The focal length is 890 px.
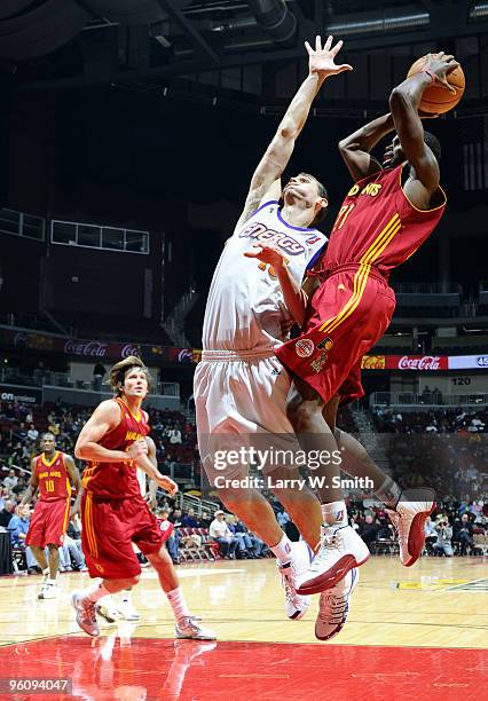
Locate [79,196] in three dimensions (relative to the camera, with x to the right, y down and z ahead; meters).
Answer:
(-6.03, -5.65, 32.72)

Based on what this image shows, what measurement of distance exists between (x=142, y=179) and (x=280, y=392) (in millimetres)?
28664

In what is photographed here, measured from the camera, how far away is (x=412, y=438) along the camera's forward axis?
3067 cm

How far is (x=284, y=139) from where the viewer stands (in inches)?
194

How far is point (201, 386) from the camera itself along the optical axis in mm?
4672

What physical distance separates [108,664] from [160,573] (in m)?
1.23

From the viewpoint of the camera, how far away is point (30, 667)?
18.0 ft

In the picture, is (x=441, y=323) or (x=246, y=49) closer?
(x=246, y=49)

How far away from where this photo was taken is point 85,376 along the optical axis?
1268 inches

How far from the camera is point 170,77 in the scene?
30.4 m

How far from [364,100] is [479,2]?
33.9 feet

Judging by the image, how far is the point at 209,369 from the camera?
15.3ft

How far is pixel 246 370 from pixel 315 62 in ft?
5.90

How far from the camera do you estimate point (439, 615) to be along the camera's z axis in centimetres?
823

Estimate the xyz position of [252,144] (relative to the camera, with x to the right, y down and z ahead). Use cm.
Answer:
(32, -764, 3316)

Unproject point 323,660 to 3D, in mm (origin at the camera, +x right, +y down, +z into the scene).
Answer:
(514, 2000, 5758)

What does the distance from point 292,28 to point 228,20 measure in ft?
7.84

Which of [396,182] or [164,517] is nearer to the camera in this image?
[396,182]

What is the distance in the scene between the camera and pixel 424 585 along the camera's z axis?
1188 cm

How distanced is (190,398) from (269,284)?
27.9 meters

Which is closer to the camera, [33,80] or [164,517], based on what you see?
[164,517]

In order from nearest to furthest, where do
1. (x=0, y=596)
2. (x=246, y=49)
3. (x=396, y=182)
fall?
(x=396, y=182) < (x=0, y=596) < (x=246, y=49)

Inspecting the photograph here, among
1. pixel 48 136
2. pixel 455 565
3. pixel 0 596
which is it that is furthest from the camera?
pixel 48 136
